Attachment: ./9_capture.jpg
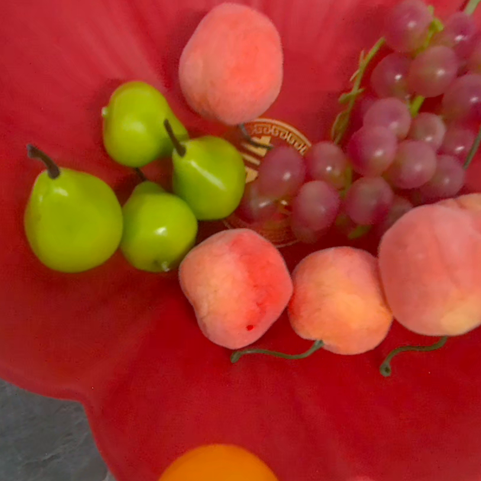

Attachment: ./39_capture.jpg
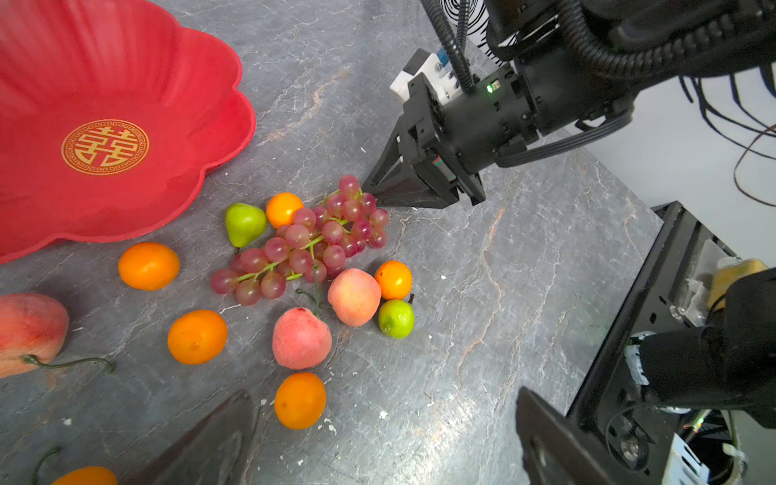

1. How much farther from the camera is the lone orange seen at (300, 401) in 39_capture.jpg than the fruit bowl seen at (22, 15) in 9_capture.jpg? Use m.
0.034 m
